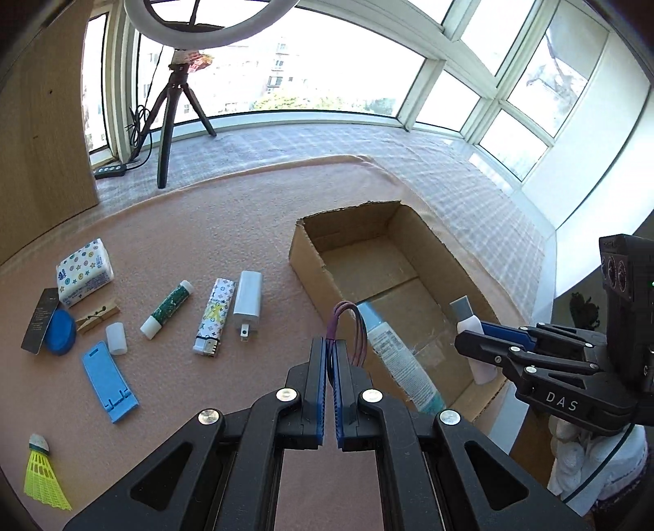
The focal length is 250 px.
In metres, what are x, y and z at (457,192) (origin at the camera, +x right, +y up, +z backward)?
(0.350, 0.235, -0.595)

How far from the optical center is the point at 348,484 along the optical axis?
17.3 centimetres

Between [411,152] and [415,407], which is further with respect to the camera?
[411,152]

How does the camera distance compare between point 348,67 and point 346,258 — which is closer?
point 346,258

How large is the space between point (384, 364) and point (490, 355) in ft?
0.272

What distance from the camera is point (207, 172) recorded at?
35.1cm

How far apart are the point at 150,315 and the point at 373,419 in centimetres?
22.2

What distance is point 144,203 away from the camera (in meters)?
0.276

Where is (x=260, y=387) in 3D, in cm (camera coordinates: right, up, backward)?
(-6.1, -9.8, -20.7)

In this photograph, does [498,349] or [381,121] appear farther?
[381,121]

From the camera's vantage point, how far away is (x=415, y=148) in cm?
70.0

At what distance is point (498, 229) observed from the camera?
57.0cm

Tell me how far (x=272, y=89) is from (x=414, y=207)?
432mm

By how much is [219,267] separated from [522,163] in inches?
64.44

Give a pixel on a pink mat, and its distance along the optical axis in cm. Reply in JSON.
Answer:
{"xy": [172, 409], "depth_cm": 16.8}

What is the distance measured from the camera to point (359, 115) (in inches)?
26.88

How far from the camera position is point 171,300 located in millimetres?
209

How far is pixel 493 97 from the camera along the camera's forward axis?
0.919m

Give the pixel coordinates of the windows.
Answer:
(335,61)
